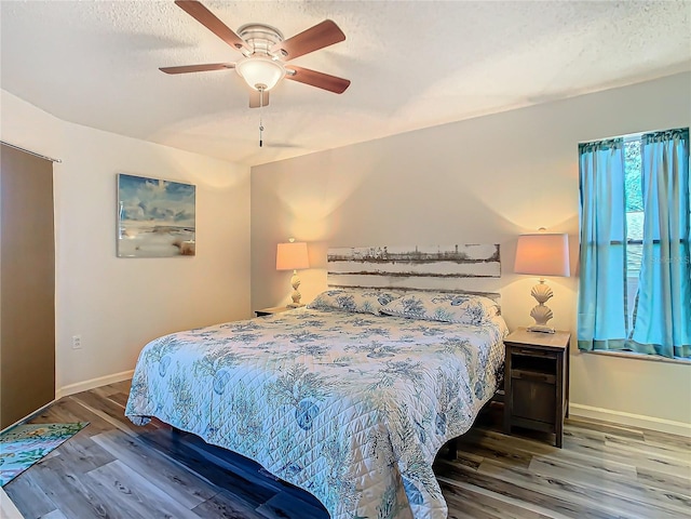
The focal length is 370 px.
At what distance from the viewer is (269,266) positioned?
500 cm

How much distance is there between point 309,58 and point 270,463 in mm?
2285

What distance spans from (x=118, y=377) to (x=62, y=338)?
2.27 feet

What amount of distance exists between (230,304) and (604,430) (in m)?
4.14

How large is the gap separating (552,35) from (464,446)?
2534 millimetres

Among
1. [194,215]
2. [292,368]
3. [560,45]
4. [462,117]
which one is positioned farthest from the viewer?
[194,215]

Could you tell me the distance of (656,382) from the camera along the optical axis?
8.66ft

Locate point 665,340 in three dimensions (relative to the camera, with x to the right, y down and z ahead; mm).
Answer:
(2235, 562, 2586)

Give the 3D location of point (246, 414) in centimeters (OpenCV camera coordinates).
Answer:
(-50, 78, 186)

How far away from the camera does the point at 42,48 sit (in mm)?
2168

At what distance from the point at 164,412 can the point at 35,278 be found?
1726 mm

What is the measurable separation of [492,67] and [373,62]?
795 millimetres

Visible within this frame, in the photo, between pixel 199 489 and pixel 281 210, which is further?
pixel 281 210

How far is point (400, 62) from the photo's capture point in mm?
2344

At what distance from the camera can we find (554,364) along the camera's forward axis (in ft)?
8.45

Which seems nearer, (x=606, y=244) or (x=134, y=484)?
(x=134, y=484)

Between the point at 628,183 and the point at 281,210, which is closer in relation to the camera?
the point at 628,183

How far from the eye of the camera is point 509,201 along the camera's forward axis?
10.5 feet

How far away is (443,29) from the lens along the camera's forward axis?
6.57ft

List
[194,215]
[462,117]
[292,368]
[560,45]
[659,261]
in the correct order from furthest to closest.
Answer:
[194,215], [462,117], [659,261], [560,45], [292,368]

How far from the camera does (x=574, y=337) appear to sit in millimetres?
2928

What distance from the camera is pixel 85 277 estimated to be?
3541 mm

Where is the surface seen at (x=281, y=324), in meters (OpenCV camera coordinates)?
(-0.51, 0.52, 2.93)
